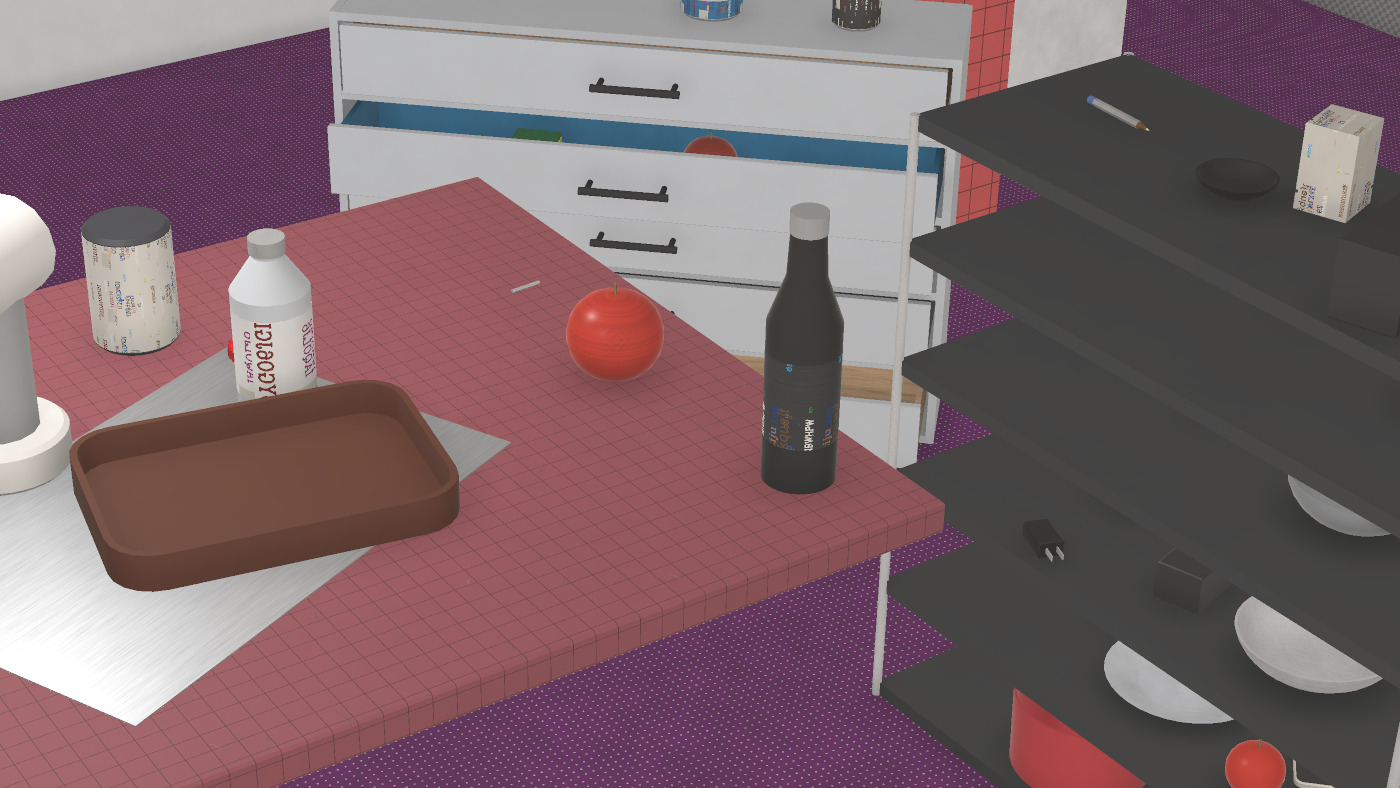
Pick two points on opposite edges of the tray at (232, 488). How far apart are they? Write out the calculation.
Actual size ≈ 27.7 cm
Edge pixels: (85, 518), (443, 447)
Size in pixels = sqrt((443 - 85)^2 + (518 - 447)^2) = 365 px
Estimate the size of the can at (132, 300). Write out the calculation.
Actual size ≈ 12.7 cm
Edge pixels: (123, 206), (138, 355)
Size in pixels = sqrt((138 - 123)^2 + (355 - 206)^2) = 150 px
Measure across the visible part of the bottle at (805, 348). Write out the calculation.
Actual size ≈ 5.9 cm
Edge pixels: (765, 346), (842, 350)
Size in pixels = sqrt((842 - 765)^2 + (350 - 346)^2) = 77 px
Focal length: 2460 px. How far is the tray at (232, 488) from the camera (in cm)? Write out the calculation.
Depth = focal length * actual size / size in pixels = 2460 * 27.7 / 365 = 186.7 cm
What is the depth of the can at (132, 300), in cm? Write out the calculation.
Depth = focal length * actual size / size in pixels = 2460 * 12.7 / 150 = 208.3 cm
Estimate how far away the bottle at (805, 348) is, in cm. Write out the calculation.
Depth = focal length * actual size / size in pixels = 2460 * 5.9 / 77 = 188.5 cm
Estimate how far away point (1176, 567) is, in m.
2.603
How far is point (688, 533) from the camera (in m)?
1.874
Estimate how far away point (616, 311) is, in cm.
203.4
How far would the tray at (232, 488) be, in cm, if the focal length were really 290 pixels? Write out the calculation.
Depth = focal length * actual size / size in pixels = 290 * 27.7 / 365 = 22.0 cm
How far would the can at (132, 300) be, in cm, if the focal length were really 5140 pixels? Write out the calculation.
Depth = focal length * actual size / size in pixels = 5140 * 12.7 / 150 = 435.2 cm
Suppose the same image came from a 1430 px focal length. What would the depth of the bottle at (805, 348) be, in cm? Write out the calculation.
Depth = focal length * actual size / size in pixels = 1430 * 5.9 / 77 = 109.6 cm
